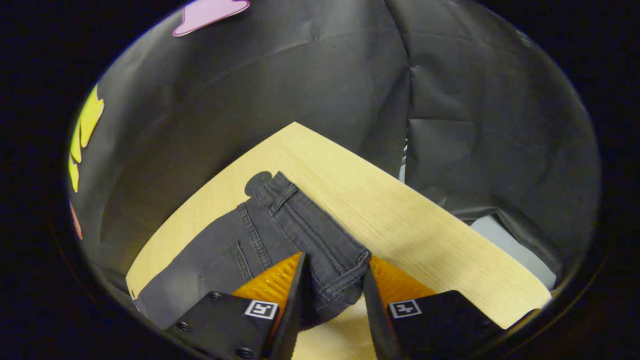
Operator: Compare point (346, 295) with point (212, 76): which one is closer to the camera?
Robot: Point (346, 295)
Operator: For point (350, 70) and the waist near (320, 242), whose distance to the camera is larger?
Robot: Point (350, 70)
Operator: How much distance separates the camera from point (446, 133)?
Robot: 51.2cm
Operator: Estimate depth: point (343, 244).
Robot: 12.9cm
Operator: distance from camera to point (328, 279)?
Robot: 11.0cm
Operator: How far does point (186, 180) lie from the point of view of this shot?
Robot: 33.1cm
